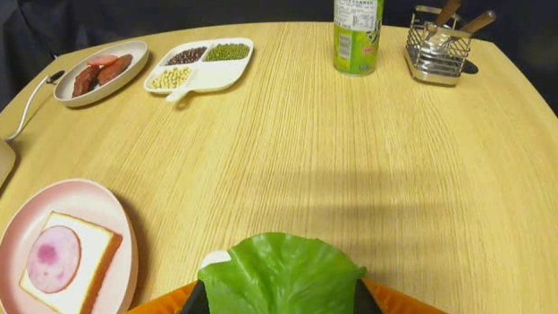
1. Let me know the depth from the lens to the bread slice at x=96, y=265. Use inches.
7.7 inches.
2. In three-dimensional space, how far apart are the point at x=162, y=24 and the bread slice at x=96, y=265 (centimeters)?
73.7 centimeters.
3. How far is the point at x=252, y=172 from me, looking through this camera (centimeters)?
28.0 centimeters.
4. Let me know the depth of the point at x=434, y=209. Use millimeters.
229 millimeters.
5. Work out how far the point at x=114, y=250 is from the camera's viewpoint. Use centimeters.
21.8 centimeters.
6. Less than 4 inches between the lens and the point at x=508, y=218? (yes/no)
No.
